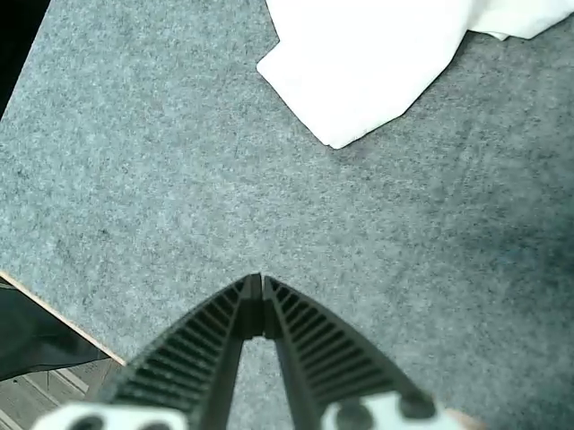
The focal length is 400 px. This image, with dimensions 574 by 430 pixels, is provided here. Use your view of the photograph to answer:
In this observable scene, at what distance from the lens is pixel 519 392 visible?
217 mm

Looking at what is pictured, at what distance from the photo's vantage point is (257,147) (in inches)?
11.12

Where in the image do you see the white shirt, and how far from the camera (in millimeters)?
(369, 62), 250 millimeters

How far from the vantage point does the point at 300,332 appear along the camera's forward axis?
10.1 centimetres

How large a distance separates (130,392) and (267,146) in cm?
21.6

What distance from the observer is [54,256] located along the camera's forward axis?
0.33m

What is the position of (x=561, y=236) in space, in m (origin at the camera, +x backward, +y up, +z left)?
(-0.220, -0.011, -0.150)

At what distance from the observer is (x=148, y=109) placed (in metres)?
0.32

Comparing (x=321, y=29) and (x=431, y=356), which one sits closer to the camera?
(x=431, y=356)

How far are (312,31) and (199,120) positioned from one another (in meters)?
0.10

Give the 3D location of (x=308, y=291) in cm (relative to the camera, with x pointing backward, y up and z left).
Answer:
(-26.2, -4.9, -1.5)

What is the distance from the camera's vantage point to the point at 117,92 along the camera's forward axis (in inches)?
12.84

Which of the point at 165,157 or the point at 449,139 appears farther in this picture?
the point at 165,157

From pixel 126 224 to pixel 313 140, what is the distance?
0.517ft

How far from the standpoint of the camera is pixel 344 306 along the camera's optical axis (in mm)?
253

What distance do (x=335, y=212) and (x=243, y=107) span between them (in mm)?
102

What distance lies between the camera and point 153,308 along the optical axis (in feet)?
0.97

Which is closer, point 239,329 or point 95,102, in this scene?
point 239,329
